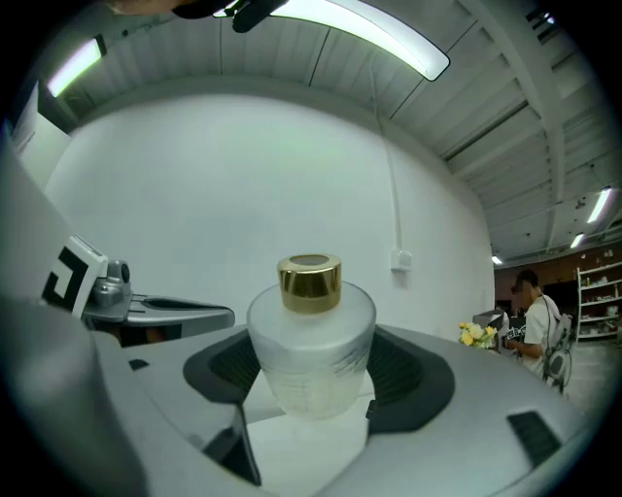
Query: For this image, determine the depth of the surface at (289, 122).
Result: 59.2 centimeters
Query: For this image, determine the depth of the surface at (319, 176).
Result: 56.3 centimeters
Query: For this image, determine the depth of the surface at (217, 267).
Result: 39.8 centimeters
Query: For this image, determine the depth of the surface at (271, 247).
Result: 45.7 centimeters
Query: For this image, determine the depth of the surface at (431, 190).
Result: 81.8 centimeters
